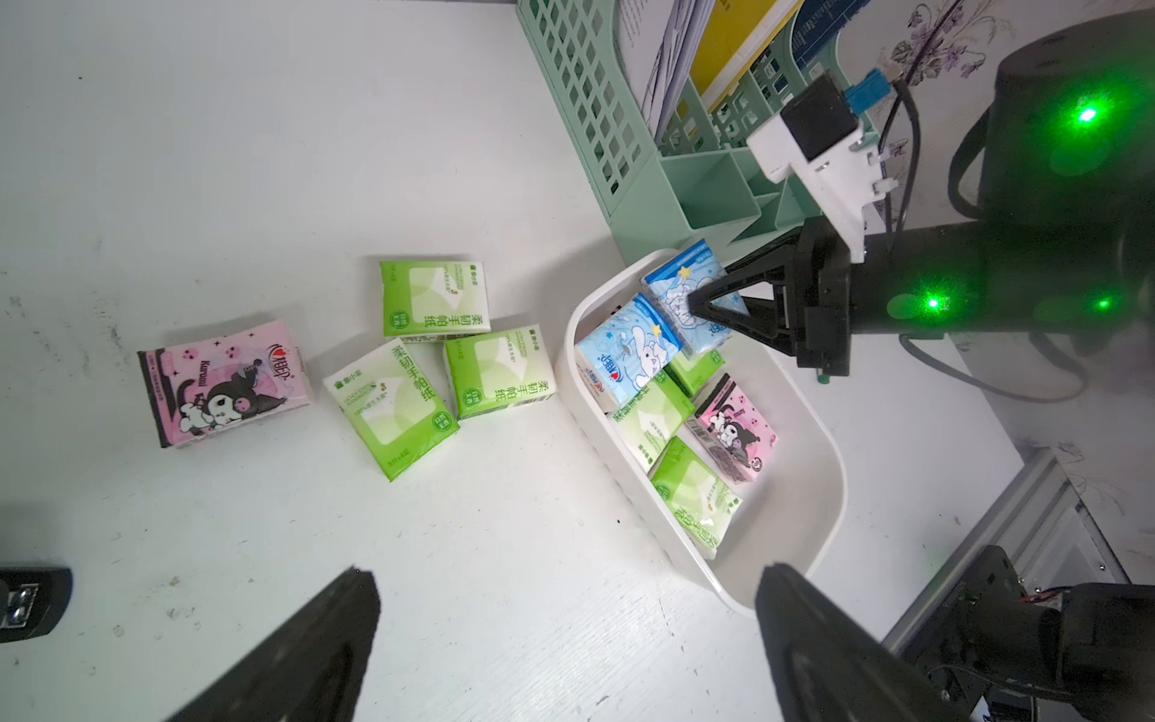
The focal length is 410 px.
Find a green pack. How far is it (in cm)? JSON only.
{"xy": [394, 410], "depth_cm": 26.1}
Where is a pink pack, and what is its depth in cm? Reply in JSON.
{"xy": [218, 382], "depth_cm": 23.4}
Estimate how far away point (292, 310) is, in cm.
28.5
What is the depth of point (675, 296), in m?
0.315
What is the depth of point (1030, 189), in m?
0.179
